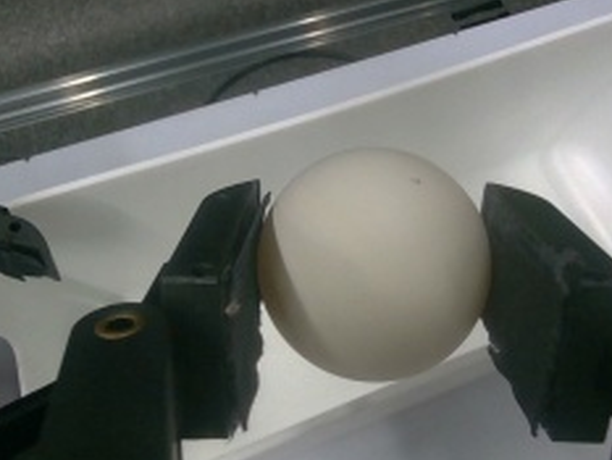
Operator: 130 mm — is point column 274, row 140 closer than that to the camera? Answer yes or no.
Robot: no
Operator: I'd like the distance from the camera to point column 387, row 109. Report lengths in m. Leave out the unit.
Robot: 0.205
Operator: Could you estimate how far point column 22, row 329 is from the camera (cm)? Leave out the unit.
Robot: 20.6
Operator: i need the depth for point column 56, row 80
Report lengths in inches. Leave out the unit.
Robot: 46.0
